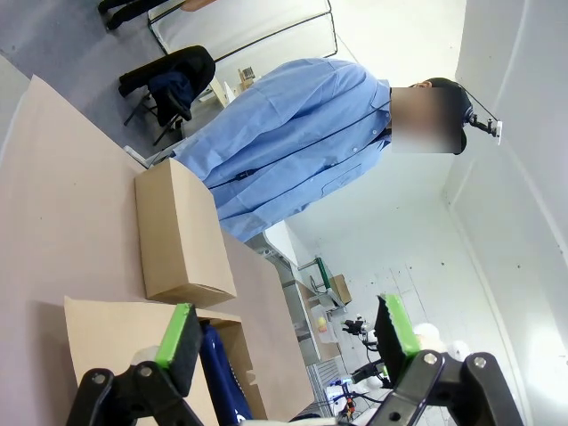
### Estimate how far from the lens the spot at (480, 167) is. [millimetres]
3067 mm.

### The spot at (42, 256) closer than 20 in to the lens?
Yes.

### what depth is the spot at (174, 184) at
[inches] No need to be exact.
21 in.

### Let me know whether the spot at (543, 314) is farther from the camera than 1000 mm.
Yes.

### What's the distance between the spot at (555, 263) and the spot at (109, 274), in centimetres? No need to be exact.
312 cm.

